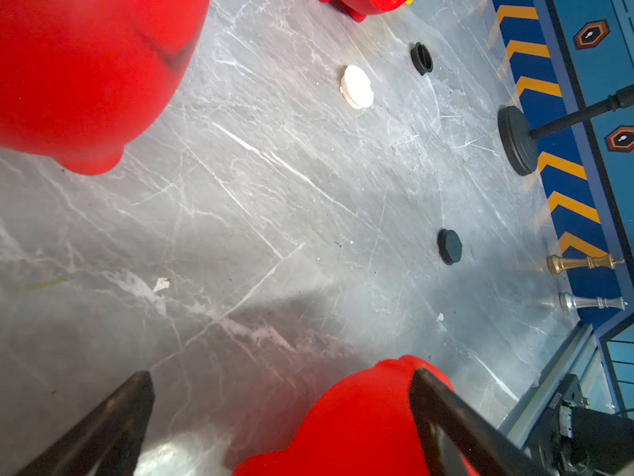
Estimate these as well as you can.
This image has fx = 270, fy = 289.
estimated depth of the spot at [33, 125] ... 0.06 m
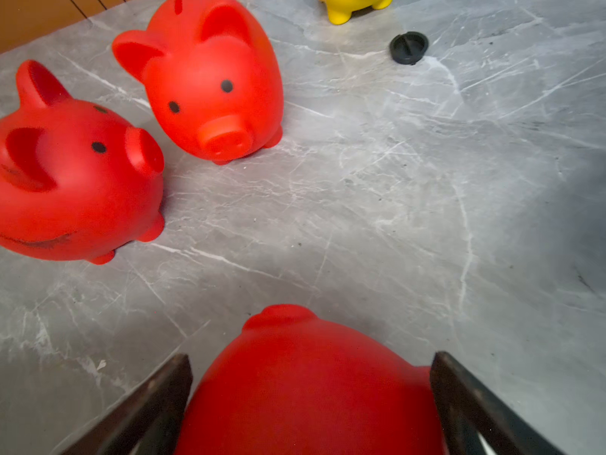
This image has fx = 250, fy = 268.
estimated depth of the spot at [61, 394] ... 0.20 m
